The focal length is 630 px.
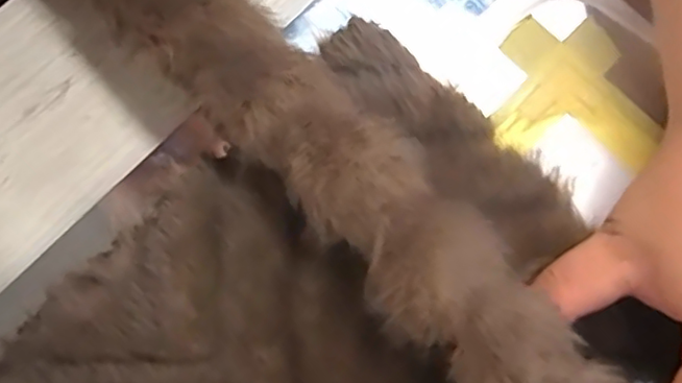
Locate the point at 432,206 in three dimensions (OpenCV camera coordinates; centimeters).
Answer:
(3.3, 0.5, 22.8)

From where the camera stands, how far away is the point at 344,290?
26.0 cm

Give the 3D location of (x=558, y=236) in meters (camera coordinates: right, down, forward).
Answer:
(0.092, 0.019, 0.265)

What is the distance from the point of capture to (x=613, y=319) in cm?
25.5

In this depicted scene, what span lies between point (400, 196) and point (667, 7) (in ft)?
0.465

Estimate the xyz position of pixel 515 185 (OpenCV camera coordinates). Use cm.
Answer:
(7.5, -0.3, 26.7)

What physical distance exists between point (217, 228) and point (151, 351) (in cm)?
5.5

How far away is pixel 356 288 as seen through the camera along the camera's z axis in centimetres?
26.0

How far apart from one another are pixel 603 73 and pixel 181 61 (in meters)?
0.189

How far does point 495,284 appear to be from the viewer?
8.97 inches

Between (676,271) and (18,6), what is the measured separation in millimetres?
322

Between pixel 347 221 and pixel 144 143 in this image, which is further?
pixel 144 143

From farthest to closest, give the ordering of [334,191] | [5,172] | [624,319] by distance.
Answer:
[5,172]
[624,319]
[334,191]

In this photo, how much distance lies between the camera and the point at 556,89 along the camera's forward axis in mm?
287

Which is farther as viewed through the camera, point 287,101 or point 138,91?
point 138,91

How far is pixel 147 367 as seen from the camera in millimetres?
256

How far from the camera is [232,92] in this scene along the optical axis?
0.236 m

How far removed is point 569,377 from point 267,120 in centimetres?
14.6

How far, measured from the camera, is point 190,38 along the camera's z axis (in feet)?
0.817

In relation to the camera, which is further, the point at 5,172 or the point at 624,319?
the point at 5,172

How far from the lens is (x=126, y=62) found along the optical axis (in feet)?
1.026

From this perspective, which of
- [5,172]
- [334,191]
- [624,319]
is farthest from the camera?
[5,172]

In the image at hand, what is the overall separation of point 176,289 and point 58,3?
16.4cm
